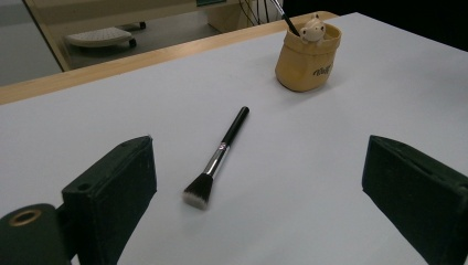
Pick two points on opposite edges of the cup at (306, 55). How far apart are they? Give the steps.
Actual size ≈ 7.6 cm
Opposite edges: (282, 48), (333, 64)
Apparent size = √((333 - 282)² + (64 - 48)²) = 53 px
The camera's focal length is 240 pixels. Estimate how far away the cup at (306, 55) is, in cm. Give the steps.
Distance = focal length · actual size / apparent size = 240 · 7.6 / 53 = 34.4 cm
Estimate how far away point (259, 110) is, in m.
0.326
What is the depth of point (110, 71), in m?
0.430
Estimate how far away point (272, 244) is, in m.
0.200
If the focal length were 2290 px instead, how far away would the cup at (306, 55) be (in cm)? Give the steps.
Distance = focal length · actual size / apparent size = 2290 · 7.6 / 53 = 328.4 cm
